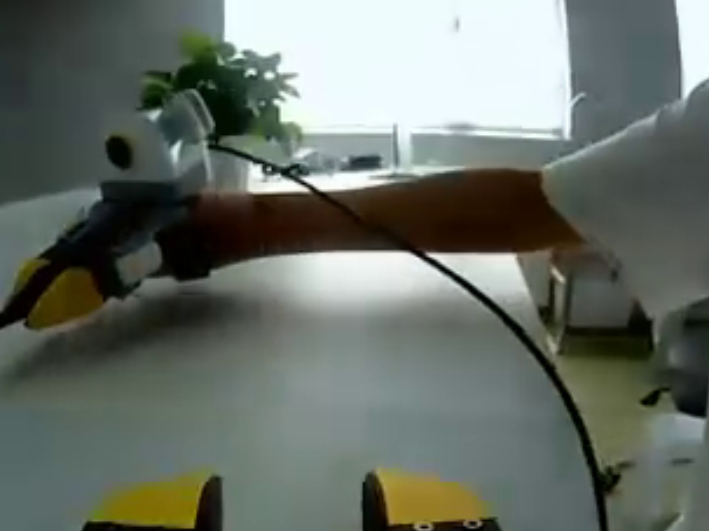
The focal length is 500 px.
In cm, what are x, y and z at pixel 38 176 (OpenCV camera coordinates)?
(-218.8, -61.9, 291.3)

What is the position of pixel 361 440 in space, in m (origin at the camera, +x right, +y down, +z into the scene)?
(0.005, 0.080, 0.218)

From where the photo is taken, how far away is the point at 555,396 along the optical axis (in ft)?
0.828

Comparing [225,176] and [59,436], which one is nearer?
[59,436]

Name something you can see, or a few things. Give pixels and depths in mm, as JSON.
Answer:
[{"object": "potted plant", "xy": [230, 92], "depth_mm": 977}]

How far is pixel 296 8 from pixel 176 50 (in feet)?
2.401

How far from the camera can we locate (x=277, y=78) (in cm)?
102.9

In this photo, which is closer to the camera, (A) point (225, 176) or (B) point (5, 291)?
(B) point (5, 291)

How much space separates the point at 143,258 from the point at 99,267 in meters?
0.033

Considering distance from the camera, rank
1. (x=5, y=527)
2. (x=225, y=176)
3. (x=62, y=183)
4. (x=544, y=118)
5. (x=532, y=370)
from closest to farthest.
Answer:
(x=5, y=527)
(x=532, y=370)
(x=225, y=176)
(x=544, y=118)
(x=62, y=183)

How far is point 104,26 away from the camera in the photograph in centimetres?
253.4

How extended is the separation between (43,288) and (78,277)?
0.026 m

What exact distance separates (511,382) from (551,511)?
10.7cm

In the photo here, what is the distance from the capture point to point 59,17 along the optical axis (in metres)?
2.570

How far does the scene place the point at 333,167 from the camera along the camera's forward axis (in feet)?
5.509

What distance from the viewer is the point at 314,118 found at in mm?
2542

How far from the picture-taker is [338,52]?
2418mm

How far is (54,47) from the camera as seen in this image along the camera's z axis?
2635 millimetres
